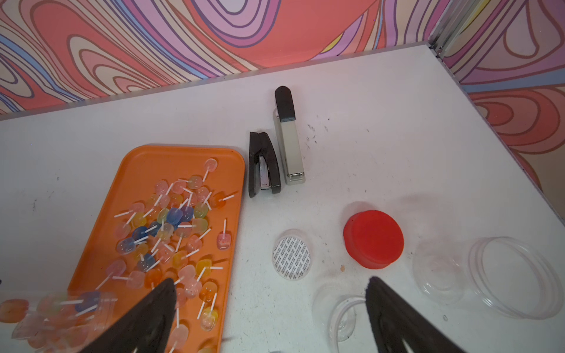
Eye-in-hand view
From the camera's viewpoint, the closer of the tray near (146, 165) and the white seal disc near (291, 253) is the white seal disc.
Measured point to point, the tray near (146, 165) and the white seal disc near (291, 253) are 288 millimetres apart.
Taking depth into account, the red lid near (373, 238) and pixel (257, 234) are 159 millimetres apart.
